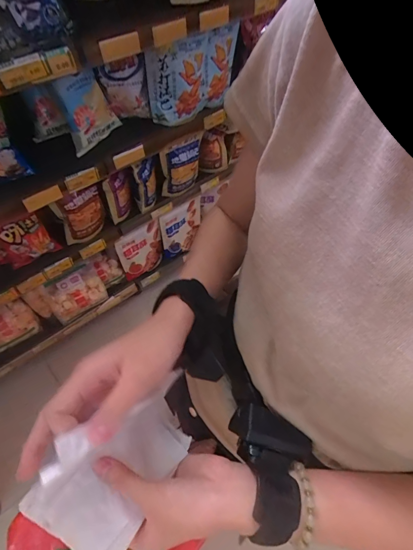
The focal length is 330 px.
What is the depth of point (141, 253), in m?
1.228
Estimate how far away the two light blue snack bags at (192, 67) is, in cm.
94.2
